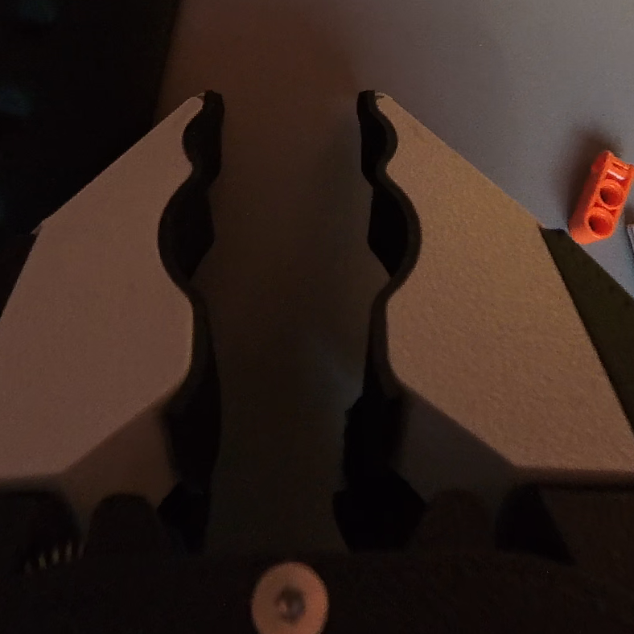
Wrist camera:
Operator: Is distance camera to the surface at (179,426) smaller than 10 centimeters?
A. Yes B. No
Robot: A.
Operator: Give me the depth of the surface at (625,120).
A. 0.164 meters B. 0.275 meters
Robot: A.
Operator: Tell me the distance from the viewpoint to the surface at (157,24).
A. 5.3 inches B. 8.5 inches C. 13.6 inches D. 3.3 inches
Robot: A.
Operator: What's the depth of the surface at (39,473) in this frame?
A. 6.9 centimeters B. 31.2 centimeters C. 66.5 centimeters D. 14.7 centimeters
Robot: A.
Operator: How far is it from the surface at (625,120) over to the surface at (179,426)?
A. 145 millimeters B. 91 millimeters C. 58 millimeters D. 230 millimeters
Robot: A.
